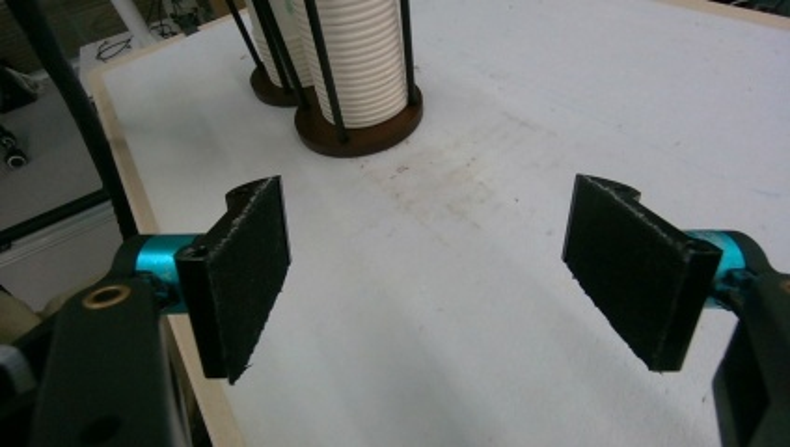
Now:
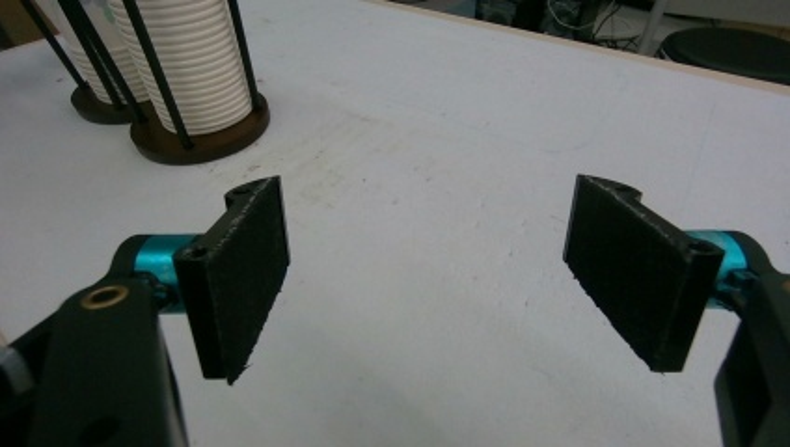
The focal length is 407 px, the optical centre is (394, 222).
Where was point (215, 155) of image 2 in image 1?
[367, 151]
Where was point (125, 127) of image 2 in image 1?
[291, 111]
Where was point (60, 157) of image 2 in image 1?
[237, 136]
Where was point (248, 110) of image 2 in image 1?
[403, 105]
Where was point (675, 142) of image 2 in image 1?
out of view
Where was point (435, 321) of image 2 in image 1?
[581, 390]
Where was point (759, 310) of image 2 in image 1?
on the gripper
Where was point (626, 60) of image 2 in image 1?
out of view
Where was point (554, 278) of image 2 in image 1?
hidden
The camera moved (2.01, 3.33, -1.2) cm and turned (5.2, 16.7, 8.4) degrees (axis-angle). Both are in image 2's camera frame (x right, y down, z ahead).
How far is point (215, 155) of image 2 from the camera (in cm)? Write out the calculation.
Match in image 1: (367, 151)
Lens distortion: small
Without the rotation = (367, 151) rotated by (-5.2, -16.7, -8.4) degrees = (235, 199)
Shift in y = 199 − 155 = 44 px
Pixels from centre = 199 − 222 = -23 px
Depth = (focal length × move down − pixels from centre × move ahead) / shift = (407 × 3.33 − (-23) × (-1.2)) / 44 = (1355.31 − 27.6) / 44 = 1327.71 / 44 = 30.2 cm
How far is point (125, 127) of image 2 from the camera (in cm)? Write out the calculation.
Match in image 1: (291, 111)
Lens distortion: small
Without the rotation = (291, 111) rotated by (-5.2, -16.7, -8.4) degrees = (139, 165)
Shift in y = 165 − 127 = 38 px
Pixels from centre = 165 − 222 = -57 px
Depth = (focal length × move down − pixels from centre × move ahead) / shift = (407 × 3.33 − (-57) × (-1.2)) / 38 = (1355.31 − 68.4) / 38 = 1286.91 / 38 = 33.9 cm
